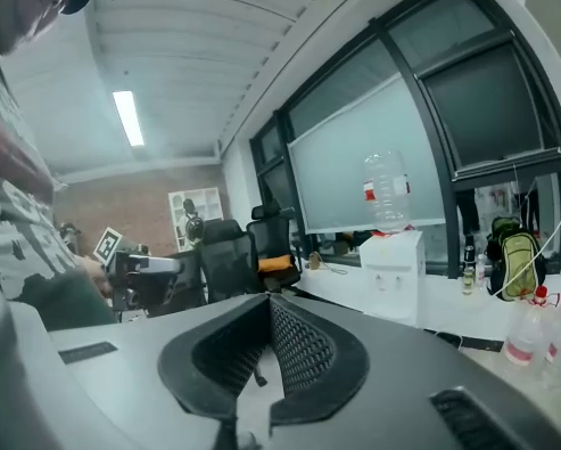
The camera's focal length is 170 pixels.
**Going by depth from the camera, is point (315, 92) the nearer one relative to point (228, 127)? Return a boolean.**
true

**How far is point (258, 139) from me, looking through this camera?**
285 centimeters

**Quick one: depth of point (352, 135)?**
143 centimeters

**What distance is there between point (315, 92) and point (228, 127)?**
171 centimeters

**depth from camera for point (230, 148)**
303 centimeters

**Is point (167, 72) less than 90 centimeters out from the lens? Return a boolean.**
false

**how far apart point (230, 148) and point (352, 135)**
239 centimeters

